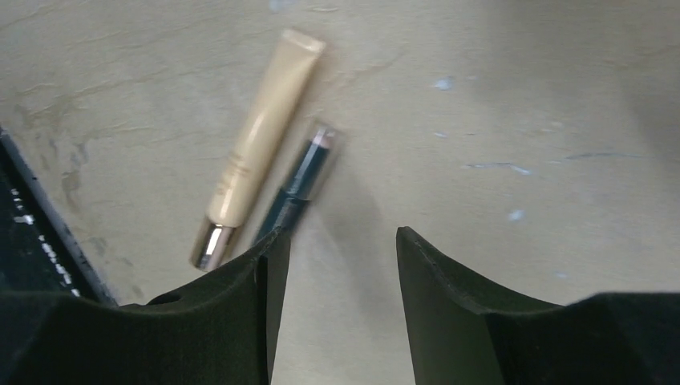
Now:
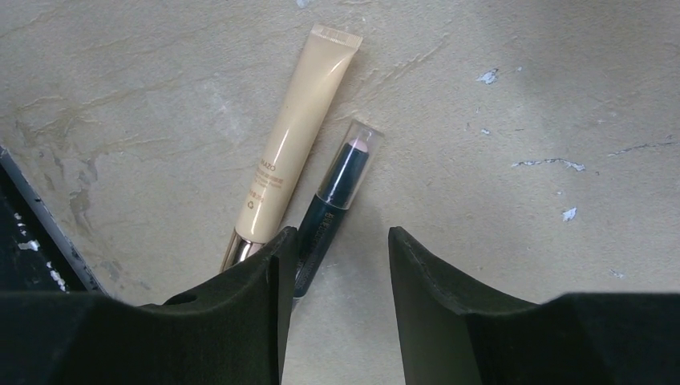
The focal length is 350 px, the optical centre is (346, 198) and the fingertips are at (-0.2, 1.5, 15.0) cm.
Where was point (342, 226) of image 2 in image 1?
[306, 215]
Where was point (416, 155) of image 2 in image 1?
[375, 153]
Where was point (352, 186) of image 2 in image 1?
[313, 179]
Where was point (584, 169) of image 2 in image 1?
[531, 174]
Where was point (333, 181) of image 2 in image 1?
[297, 174]
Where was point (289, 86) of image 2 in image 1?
[260, 84]
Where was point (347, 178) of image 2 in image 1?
[310, 172]
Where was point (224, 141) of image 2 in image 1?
[202, 132]
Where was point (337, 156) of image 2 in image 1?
[300, 151]
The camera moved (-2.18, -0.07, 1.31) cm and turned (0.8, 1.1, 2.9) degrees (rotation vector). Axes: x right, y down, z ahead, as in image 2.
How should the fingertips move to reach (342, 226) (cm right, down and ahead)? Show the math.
In image 1: (306, 215)
Lens distortion: small
Corrected for the turn = (306, 215) rotated by (-0.8, -1.1, -2.9) degrees = (300, 222)
Parallax in x = 300 - 342 = -42 px
Pixels from centre = 300 - 346 = -46 px
Depth = (focal length * move right - pixels from centre * move ahead) / parallax = (350 * (-2.18) - (-46) * 1.31) / (-42) = (-763 - (-60.26)) / (-42) = -702.74 / (-42) = 16.7 cm
Right of the camera = (x - centre x) * depth / focal length = (342 - 346) * 16.7 / 350 = -0.2 cm
Down from the camera = (y - centre y) * depth / focal length = (226 - 198) * 16.7 / 350 = 1.3 cm
Offset = (right, down, depth) - fingertips = (-0.2, 1.3, 16.7) - (-0.2, 1.5, 15.0) = (0.0, -0.2, 1.7) cm
Would closing now pinch that exact spot? maybe
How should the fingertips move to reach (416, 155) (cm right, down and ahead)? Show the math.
In image 1: (375, 153)
Lens distortion: small
Corrected for the turn = (375, 153) rotated by (-0.8, -1.1, -2.9) degrees = (366, 157)
Parallax in x = 366 - 416 = -50 px
Pixels from centre = 366 - 346 = 20 px
Depth = (focal length * move right - pixels from centre * move ahead) / parallax = (350 * (-2.18) - 20 * 1.31) / (-50) = (-763 - 26.2) / (-50) = -789.2 / (-50) = 15.8 cm
Right of the camera = (x - centre x) * depth / focal length = (416 - 346) * 15.8 / 350 = 3.2 cm
Down from the camera = (y - centre y) * depth / focal length = (155 - 198) * 15.8 / 350 = -1.9 cm
Offset = (right, down, depth) - fingertips = (3.2, -1.9, 15.8) - (-0.2, 1.5, 15.0) = (3.4, -3.4, 0.8) cm
Would closing now pinch that exact spot? no
